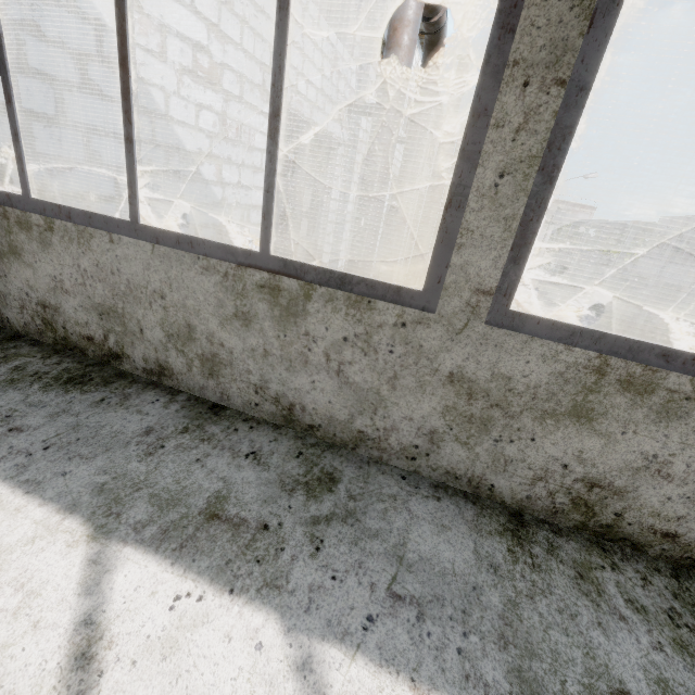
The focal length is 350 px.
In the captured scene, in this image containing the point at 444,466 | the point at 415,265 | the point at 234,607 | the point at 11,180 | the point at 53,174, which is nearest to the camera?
the point at 234,607

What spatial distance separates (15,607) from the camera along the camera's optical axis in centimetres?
94

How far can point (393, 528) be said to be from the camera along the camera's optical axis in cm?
138

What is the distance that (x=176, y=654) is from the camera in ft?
2.99

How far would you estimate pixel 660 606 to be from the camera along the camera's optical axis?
1274mm

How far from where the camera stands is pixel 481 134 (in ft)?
3.81

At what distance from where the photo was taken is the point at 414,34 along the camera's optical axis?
643cm

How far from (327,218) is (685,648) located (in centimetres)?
868

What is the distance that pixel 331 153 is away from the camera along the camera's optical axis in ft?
26.1

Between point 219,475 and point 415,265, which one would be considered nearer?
point 219,475

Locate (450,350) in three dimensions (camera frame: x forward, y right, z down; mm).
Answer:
(1439, 425, 11)

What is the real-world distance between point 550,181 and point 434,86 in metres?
11.3

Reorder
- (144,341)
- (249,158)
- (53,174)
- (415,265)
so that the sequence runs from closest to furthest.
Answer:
1. (144,341)
2. (53,174)
3. (249,158)
4. (415,265)

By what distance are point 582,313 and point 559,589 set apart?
36.3m

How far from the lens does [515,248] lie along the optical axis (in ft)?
4.09

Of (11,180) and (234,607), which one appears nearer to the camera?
(234,607)

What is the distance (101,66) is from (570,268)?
53.6 meters

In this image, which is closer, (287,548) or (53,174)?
(287,548)

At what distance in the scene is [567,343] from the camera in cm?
130

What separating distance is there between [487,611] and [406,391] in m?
0.82

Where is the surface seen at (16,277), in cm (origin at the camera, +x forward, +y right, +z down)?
(208, -198, -42)

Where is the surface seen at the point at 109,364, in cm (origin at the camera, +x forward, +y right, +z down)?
(210, -144, 10)

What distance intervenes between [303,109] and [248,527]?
6513mm
